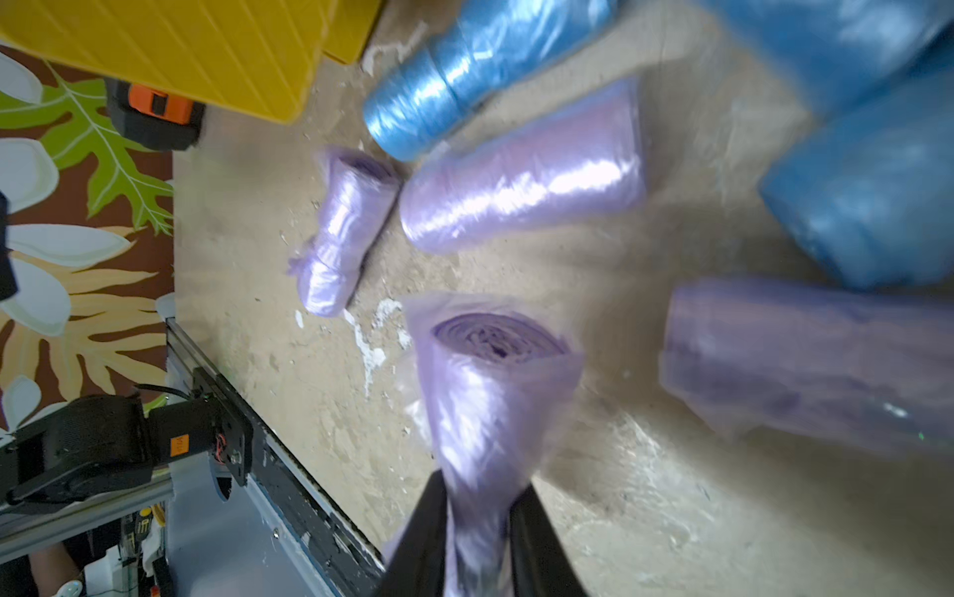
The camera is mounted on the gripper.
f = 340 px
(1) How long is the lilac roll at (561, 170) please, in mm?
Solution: approx. 98 mm
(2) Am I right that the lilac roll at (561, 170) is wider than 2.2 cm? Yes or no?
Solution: yes
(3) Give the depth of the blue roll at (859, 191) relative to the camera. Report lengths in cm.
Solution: approx. 6.9 cm
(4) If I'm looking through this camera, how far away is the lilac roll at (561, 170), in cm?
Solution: approx. 11.2 cm
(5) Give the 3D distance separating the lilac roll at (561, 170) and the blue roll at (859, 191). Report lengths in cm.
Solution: approx. 6.9 cm
